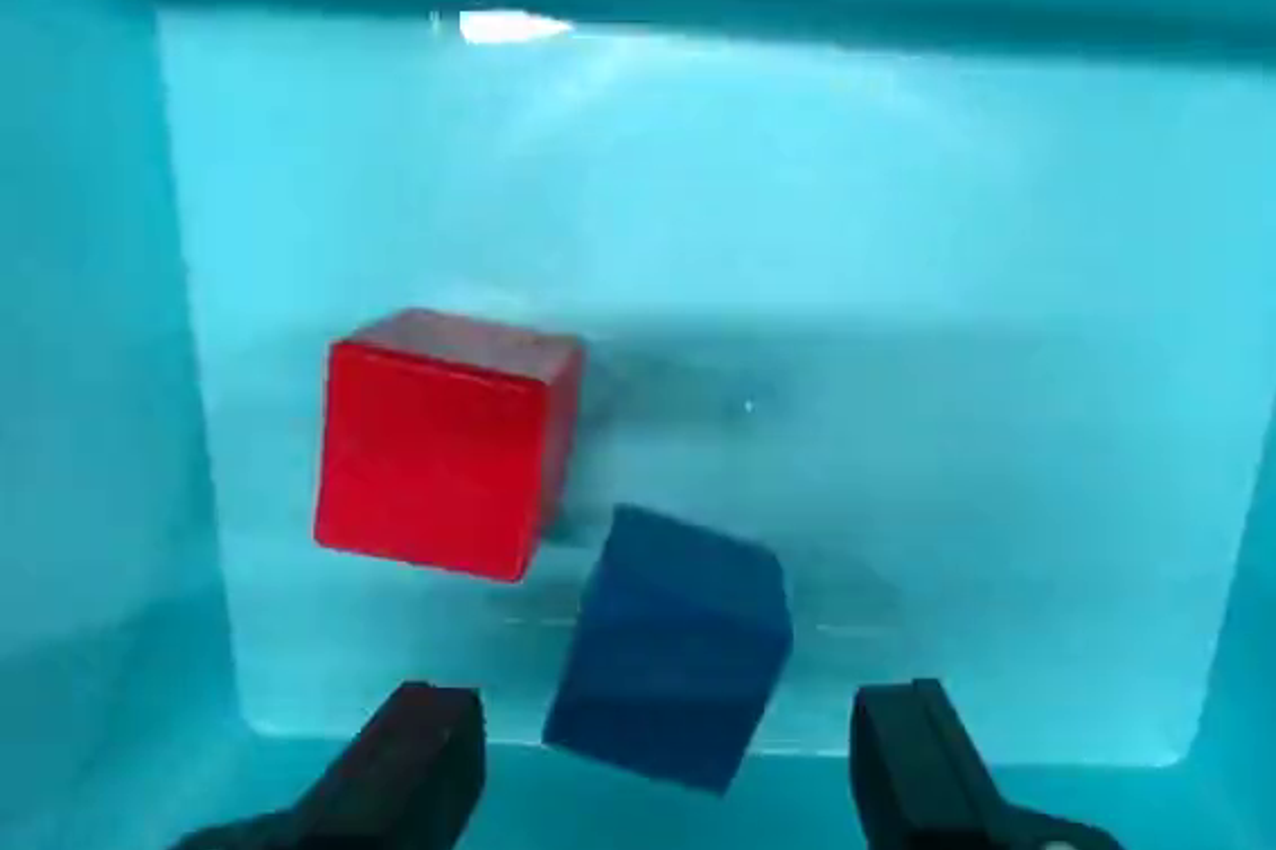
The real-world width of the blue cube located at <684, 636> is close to 0.049 m.
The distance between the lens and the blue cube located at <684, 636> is 0.206 m.
